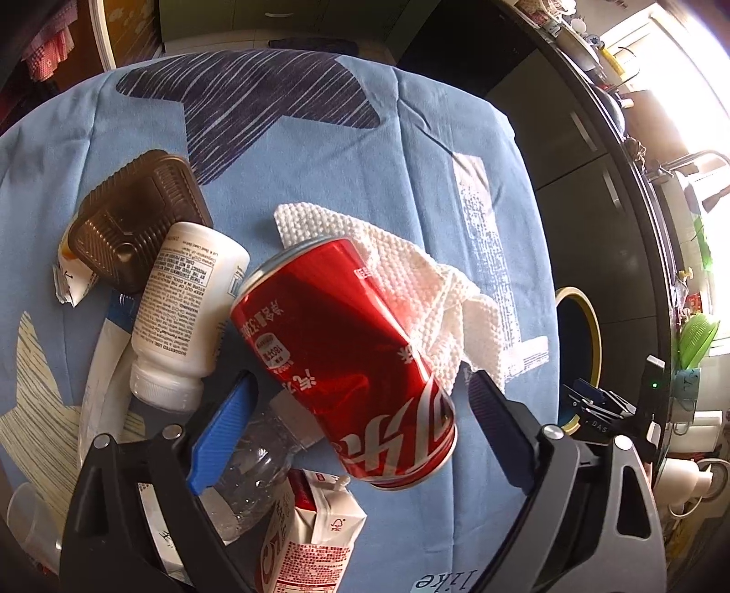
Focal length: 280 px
Say which is nearer to the lens: the surface at x=464, y=298 or the surface at x=292, y=475. Answer: The surface at x=292, y=475.
Report the depth value at the surface at x=368, y=530. Roughly is fine. Answer: 15 cm.
Which object lies further away from the lens, the surface at x=190, y=102 or the surface at x=494, y=413? Answer: The surface at x=190, y=102.
